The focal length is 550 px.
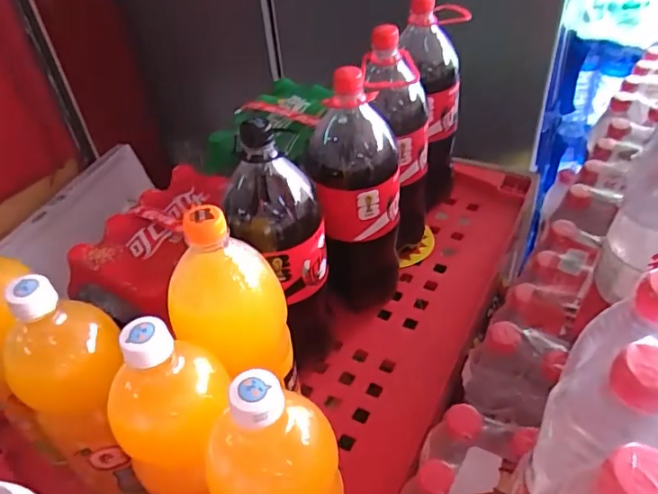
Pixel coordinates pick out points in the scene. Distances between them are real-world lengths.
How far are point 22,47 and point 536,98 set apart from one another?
47.52 inches

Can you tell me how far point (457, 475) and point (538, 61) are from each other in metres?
0.93

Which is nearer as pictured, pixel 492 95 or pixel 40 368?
pixel 40 368

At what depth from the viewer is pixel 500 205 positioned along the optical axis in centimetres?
90.6

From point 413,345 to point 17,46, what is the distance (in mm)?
1217

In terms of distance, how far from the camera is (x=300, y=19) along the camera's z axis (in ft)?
4.62

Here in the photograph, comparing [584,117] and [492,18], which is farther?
[584,117]

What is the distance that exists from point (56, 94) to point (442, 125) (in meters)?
1.14

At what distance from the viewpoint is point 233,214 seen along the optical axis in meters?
0.57

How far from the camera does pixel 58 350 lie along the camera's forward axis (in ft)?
1.38

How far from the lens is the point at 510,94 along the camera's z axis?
1181 millimetres

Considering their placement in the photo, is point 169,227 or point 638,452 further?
point 169,227

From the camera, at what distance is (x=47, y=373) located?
0.42 m

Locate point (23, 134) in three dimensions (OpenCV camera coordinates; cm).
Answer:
(-76.5, -28.1, 138.3)

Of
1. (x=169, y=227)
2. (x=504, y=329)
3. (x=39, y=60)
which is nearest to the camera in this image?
(x=504, y=329)

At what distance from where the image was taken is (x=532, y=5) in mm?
1083

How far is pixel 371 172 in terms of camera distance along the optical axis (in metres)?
0.62

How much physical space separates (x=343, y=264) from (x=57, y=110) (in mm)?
1158

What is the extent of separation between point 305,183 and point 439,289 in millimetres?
315

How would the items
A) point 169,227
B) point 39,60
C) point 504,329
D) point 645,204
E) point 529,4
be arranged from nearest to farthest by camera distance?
point 645,204
point 504,329
point 169,227
point 529,4
point 39,60

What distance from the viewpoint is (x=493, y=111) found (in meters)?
1.21

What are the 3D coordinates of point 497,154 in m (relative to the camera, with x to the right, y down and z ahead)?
(0.377, -0.207, 1.235)

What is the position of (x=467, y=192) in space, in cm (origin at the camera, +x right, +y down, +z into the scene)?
(22.9, -9.0, 90.9)
